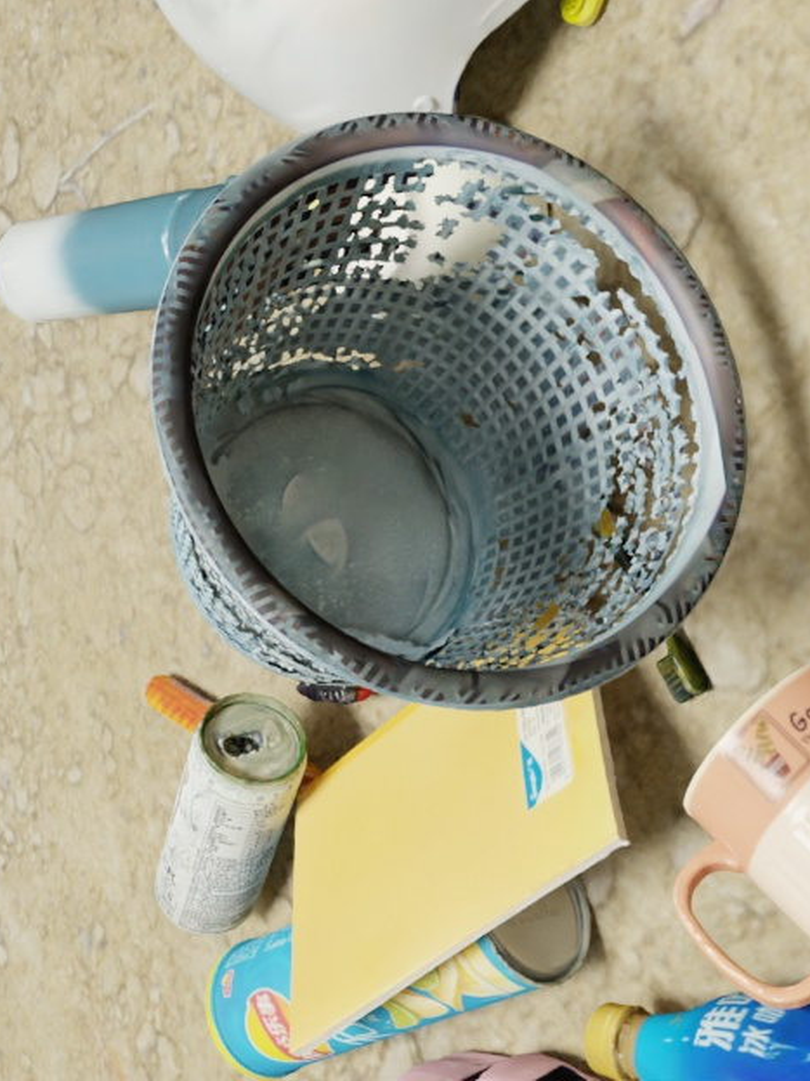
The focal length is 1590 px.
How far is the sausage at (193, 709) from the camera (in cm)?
88.1
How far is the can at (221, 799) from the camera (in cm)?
82.6
